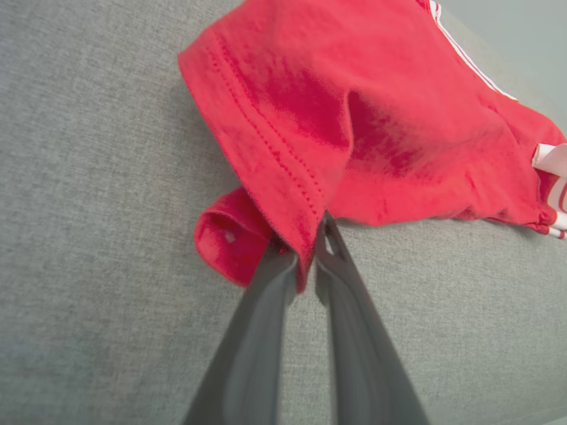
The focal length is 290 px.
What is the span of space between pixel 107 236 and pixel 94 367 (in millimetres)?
44

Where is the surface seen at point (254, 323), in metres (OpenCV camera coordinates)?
(-0.006, 0.024, 0.064)

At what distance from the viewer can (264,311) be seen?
6.8cm

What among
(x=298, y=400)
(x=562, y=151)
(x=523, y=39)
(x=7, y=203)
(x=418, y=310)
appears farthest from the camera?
(x=523, y=39)

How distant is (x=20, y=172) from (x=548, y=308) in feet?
1.13

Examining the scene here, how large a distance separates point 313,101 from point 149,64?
80 millimetres

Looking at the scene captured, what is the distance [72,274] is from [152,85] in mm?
81

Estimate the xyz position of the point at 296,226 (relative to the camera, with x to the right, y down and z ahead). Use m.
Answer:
(0.004, 0.004, 0.090)

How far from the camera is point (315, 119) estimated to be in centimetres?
9.7

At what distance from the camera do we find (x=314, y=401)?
0.426 ft

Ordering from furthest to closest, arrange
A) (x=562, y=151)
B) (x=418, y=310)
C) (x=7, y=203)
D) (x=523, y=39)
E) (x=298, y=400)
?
(x=523, y=39)
(x=562, y=151)
(x=418, y=310)
(x=298, y=400)
(x=7, y=203)

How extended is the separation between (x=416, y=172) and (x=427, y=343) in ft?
0.32

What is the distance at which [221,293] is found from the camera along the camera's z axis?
0.393 feet

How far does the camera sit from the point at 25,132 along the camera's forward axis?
0.333 feet

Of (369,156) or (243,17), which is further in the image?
(369,156)

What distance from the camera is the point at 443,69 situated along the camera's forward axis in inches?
5.58

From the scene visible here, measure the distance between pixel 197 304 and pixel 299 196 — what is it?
0.202ft

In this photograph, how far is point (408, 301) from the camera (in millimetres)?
160

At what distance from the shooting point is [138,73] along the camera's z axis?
0.12 metres

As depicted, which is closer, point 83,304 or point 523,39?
point 83,304

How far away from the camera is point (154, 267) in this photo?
11.1cm

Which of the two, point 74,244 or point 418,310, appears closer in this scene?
point 74,244

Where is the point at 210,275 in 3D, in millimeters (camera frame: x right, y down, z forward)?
(-29, 26, 119)
